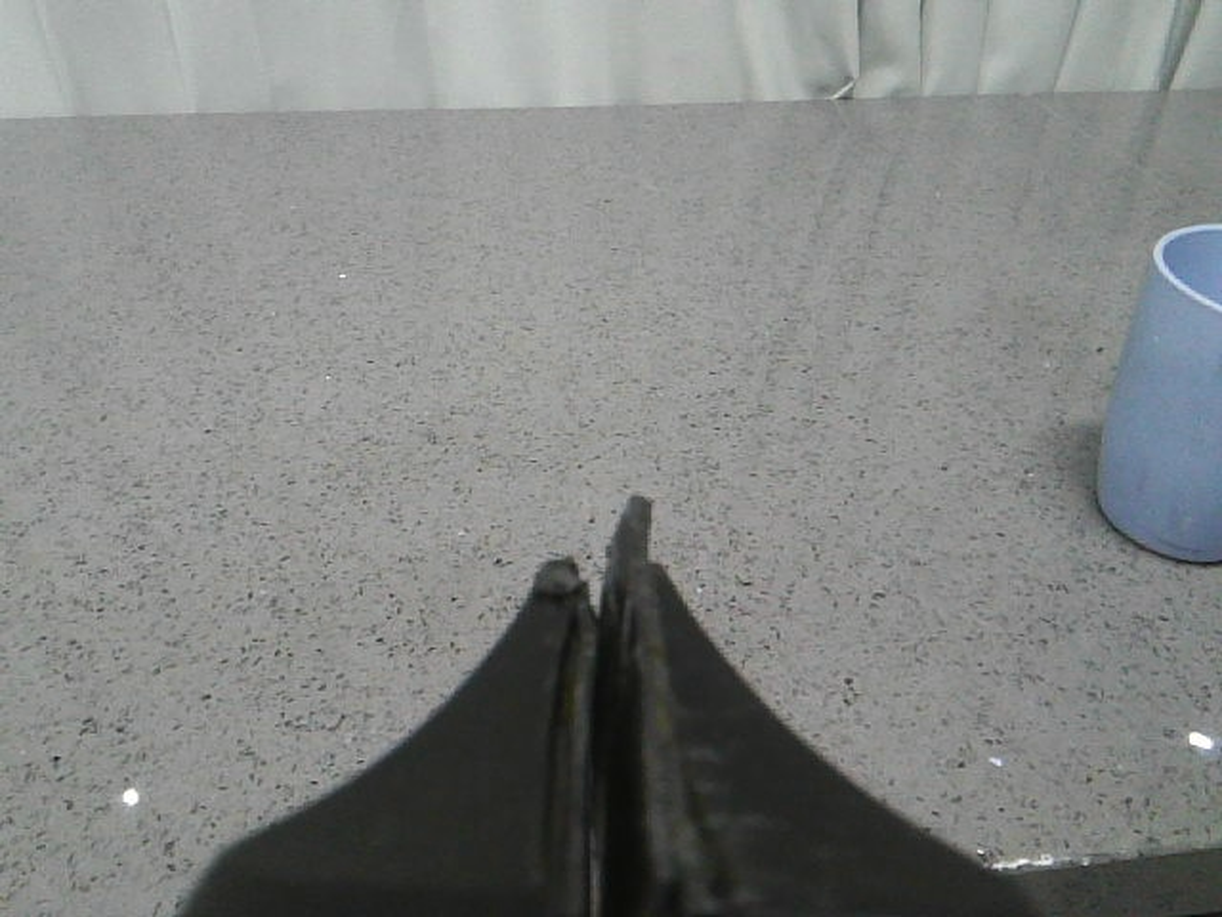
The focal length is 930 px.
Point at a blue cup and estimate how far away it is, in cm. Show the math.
Pixel: (1167, 394)
Edges: (1159, 239), (1159, 553)
Span in pixels = 553 - 239 = 314 px
True span ~ 11.4 cm
Depth = focal length * true span / span in pixels = 930 * 11.4 / 314 = 33.8 cm
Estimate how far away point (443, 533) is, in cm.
35.8
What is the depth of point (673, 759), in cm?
7.4
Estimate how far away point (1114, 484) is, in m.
0.35
